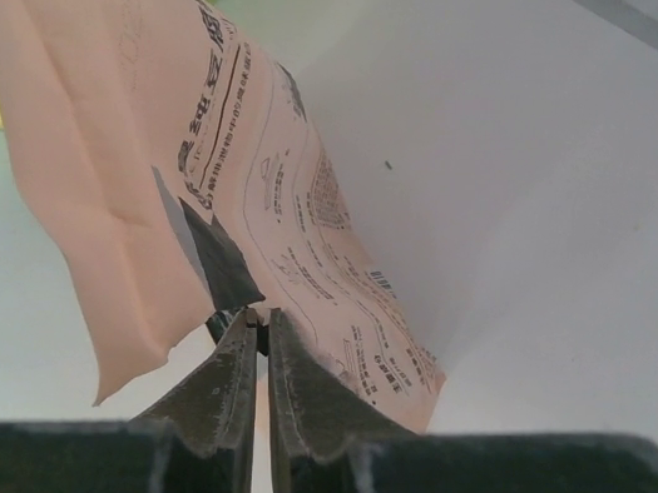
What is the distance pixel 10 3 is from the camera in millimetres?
98

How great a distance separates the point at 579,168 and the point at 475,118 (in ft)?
0.242

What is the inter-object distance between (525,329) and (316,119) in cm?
19.4

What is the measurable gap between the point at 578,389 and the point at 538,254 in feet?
0.276

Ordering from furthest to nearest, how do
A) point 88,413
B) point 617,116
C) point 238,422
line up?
point 617,116 → point 88,413 → point 238,422

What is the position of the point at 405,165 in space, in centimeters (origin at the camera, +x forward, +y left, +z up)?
(37.2, -5.0, 5.4)

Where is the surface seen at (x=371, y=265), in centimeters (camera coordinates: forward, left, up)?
(34.3, -2.5, -1.2)

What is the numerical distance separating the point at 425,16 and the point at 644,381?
280 mm

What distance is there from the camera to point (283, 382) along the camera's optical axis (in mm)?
94

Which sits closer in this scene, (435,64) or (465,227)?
(465,227)

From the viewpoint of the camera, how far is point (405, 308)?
1.130 feet

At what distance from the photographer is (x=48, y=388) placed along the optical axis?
0.327 metres

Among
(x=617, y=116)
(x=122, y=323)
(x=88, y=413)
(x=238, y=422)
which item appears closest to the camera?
(x=238, y=422)

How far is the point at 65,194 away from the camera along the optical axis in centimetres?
10.6

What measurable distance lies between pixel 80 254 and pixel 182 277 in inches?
0.99

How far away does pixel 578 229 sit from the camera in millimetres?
360

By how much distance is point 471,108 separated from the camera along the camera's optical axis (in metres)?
0.384

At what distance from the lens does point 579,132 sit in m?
0.379

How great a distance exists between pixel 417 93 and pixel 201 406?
1.123 feet

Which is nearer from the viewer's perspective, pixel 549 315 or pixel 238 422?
pixel 238 422

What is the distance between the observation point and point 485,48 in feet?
1.303

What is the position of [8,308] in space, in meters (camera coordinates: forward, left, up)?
(0.342, 0.217, -0.042)

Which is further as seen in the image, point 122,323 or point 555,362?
point 555,362
